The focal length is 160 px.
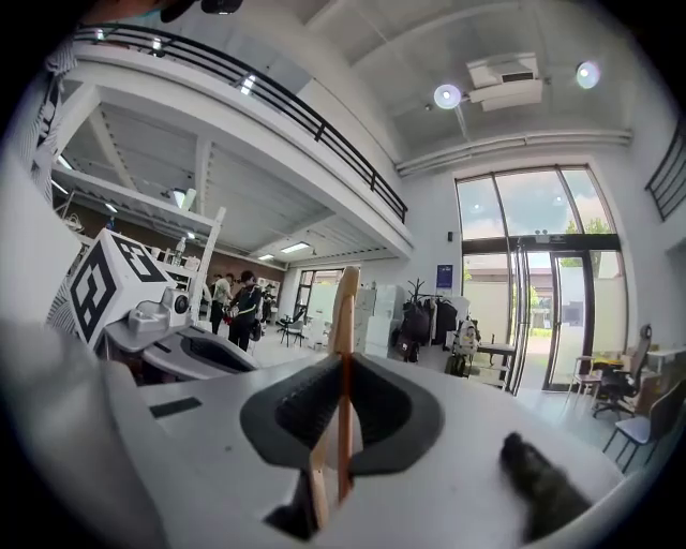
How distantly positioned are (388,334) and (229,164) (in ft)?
12.086

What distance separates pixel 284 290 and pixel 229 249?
255.8cm

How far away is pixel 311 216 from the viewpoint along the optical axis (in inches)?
113.92

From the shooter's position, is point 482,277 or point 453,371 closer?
point 453,371

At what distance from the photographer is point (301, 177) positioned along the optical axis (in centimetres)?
159.1

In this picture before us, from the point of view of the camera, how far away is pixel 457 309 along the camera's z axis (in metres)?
2.446

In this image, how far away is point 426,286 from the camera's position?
10.061 feet

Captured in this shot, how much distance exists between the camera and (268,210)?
282.8cm

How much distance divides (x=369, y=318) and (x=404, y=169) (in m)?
3.910

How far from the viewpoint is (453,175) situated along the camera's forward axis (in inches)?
125.47

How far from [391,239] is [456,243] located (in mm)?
1381

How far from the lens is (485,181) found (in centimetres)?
282.1

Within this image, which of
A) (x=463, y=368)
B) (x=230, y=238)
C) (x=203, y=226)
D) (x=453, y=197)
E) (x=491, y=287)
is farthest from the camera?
(x=230, y=238)

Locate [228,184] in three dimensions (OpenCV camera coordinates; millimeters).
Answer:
(-1921, -1455, 2086)

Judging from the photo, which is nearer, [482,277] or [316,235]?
[482,277]

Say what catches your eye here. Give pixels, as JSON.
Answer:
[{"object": "wooden clothes hanger", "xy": [346, 306]}]

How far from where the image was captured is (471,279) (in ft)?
9.034

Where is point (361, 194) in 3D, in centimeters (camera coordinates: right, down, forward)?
(21.2, -114.0, 216.6)
